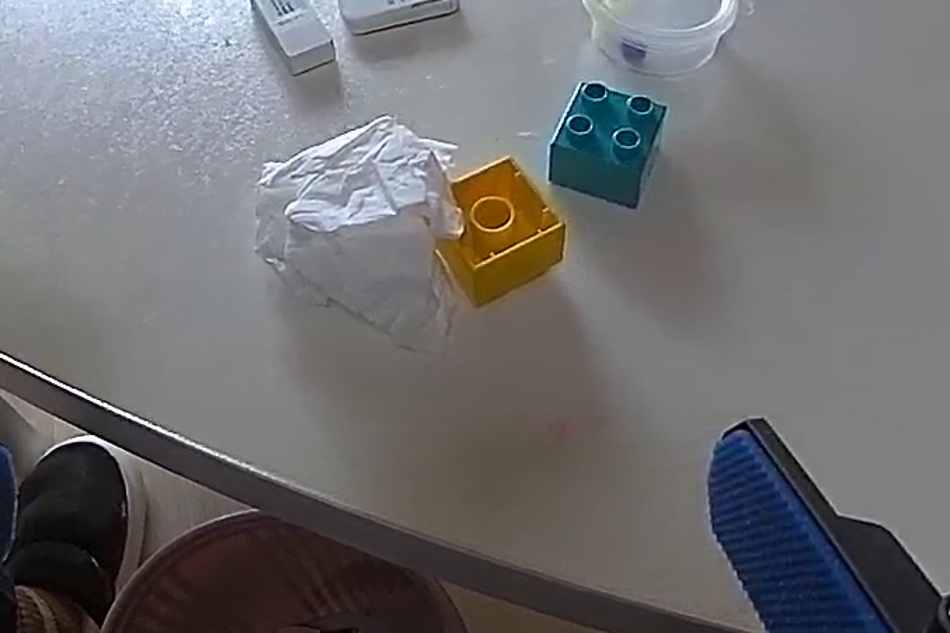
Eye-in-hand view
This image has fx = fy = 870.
Would the teal block at (611, 142) have to move rightward in the image to sit directly above or below the crumpled white tissue?
No.

With y measured upward from the image's bottom edge, is the y of the crumpled white tissue less than the y of the teal block at (611, 142)?
Yes.

From the camera's angle, does the teal block at (611, 142) head right if it's pushed at the crumpled white tissue?
No.

